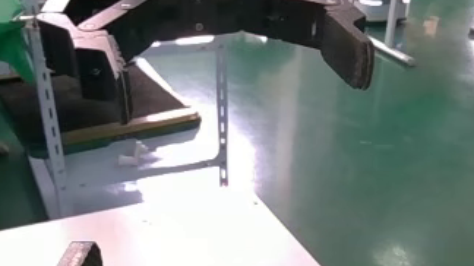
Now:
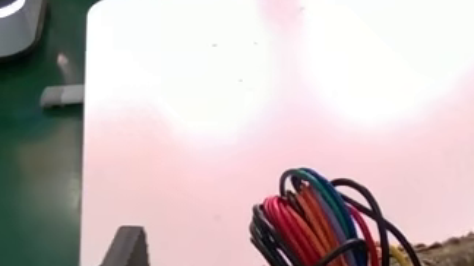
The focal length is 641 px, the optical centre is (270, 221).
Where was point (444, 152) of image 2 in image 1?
out of view
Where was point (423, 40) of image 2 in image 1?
[190, 250]
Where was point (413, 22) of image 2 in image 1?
[182, 236]
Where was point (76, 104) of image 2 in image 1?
out of view
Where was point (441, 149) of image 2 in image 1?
out of view
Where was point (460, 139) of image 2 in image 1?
out of view
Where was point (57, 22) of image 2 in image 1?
out of view
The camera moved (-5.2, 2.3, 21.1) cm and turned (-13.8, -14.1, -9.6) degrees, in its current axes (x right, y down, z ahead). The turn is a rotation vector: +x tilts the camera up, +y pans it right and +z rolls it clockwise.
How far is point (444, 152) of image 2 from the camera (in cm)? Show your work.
Match in image 1: out of view, so can't triangulate
Estimated depth ≈ 64.2 cm
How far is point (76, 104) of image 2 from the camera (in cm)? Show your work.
Match in image 1: out of view, so can't triangulate
Estimated depth ≈ 180.2 cm
